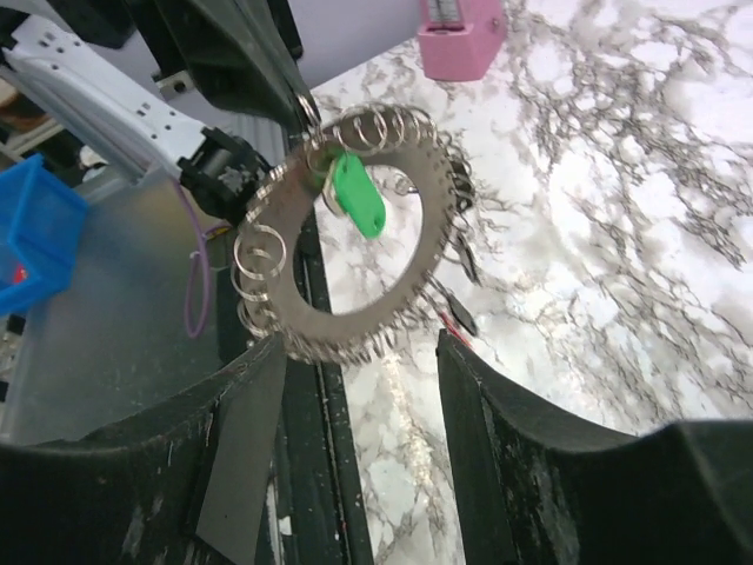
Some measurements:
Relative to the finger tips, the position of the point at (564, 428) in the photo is lower.
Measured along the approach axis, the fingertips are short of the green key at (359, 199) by 80 millimeters.
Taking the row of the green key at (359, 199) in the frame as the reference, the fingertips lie below it.
